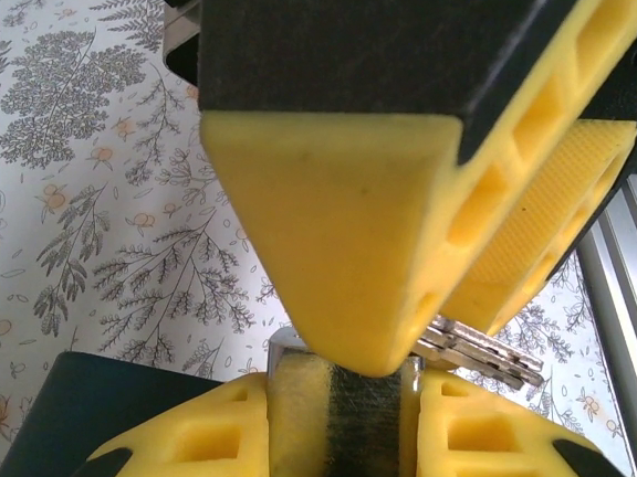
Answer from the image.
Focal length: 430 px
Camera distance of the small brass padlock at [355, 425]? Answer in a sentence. It's about 7.7 cm away.
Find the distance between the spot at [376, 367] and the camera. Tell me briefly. Somewhere near 6.1 cm.
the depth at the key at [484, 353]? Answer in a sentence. That's 8.5 cm.
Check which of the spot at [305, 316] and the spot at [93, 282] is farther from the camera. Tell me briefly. the spot at [93, 282]
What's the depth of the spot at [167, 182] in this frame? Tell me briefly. Close to 31.2 cm.
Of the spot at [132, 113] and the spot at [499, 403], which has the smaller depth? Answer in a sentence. The closer one is the spot at [499, 403].
